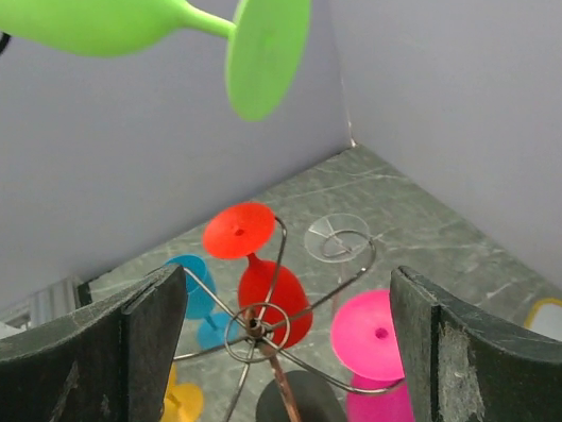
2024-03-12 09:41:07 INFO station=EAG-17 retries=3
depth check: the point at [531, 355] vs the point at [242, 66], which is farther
the point at [242, 66]
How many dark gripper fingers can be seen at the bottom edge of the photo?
There are two dark gripper fingers.
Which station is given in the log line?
The station is EAG-17.
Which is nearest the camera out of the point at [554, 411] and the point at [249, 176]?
the point at [554, 411]
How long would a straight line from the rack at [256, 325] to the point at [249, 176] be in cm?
67.3 cm
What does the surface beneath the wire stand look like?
It is a grey surface with a mottled, stone-like pattern.
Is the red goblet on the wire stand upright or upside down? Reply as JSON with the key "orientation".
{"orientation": "upside down"}
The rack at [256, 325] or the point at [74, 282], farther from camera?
the point at [74, 282]
